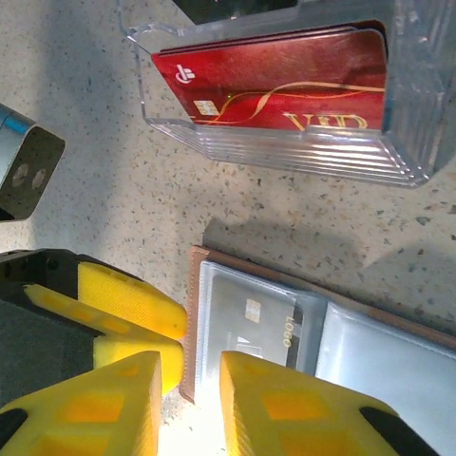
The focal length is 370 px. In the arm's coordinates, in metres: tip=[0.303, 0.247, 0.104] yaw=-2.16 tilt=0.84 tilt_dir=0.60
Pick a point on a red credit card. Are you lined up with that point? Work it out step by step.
Red credit card: at (290, 81)
Where the gripper would land if it went straight down: (348, 284)
Error right in the image: about -0.007 m
Error up in the image: about 0.077 m
Image right, in the arm's axes = (cos(yaw), sin(yaw)) = (cos(-2.16), sin(-2.16)) = (-0.556, -0.831)
Image up, in the arm's axes = (-sin(yaw), cos(yaw)) = (0.831, -0.556)
Move = error right * image right + error up * image up = -0.007 * (-0.556, -0.831) + 0.077 * (0.831, -0.556) = (0.068, -0.037) m
Goal = tip + move = (0.303, 0.247) + (0.068, -0.037) = (0.371, 0.210) m
Length of the move = sqrt(0.068^2 + (-0.037)^2) = 0.077 m
Lined up (within 0.02 m)? 0.077 >= 0.02, so no
